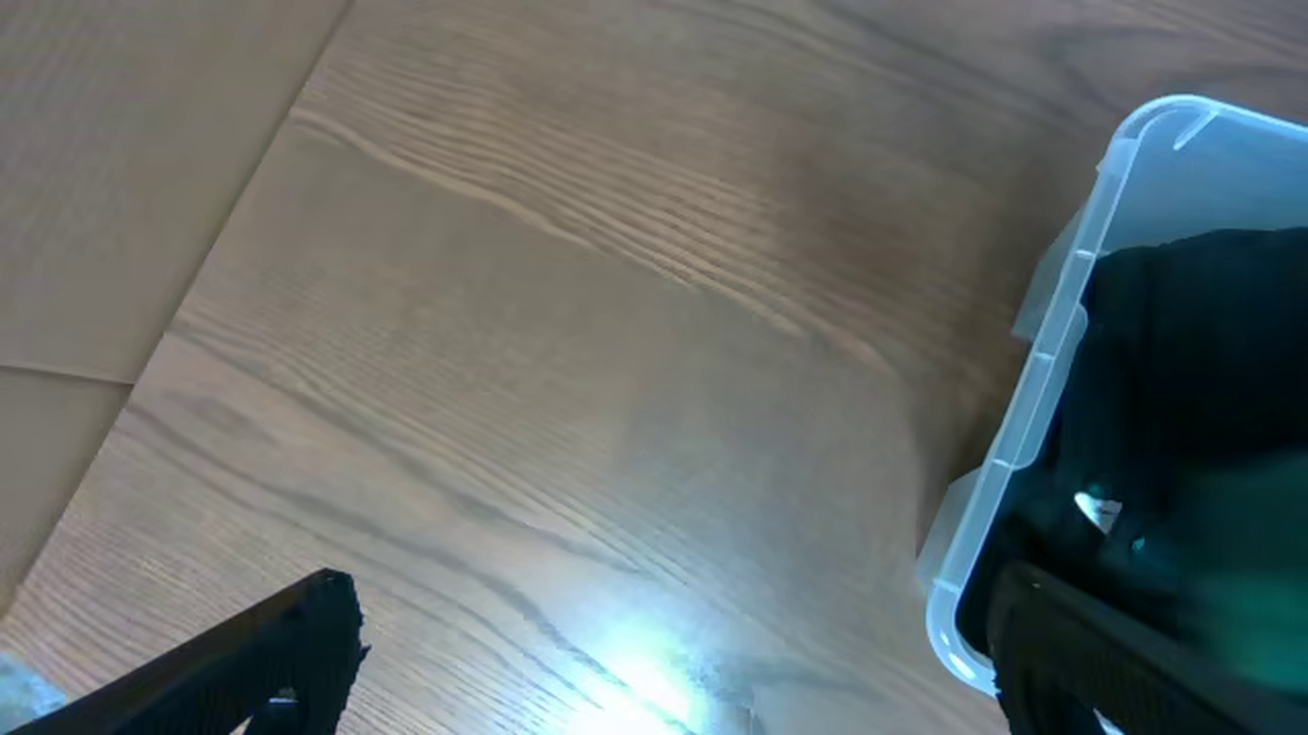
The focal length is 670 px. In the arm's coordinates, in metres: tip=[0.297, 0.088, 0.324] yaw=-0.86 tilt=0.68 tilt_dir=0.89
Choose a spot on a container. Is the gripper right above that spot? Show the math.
Container: at (1206, 162)
Spot straight below the gripper: (728, 531)
Gap right in the image: about 0.238 m
Gap up in the image: about 0.182 m
Image right, in the arm's axes = (cos(yaw), sin(yaw)) = (cos(-0.86), sin(-0.86)) = (0.652, -0.758)
Image up, in the arm's axes = (-sin(yaw), cos(yaw)) = (0.758, 0.652)
Move = gap right * image right + gap up * image up = 0.238 * (0.652, -0.758) + 0.182 * (0.758, 0.652) = (0.293, -0.062) m
Target = tip + move = (0.297, 0.088) + (0.293, -0.062) = (0.590, 0.026) m
Length of the move = sqrt(0.293^2 + (-0.062)^2) = 0.299 m
Lined up (within 0.02 m)? 0.299 >= 0.02, so no
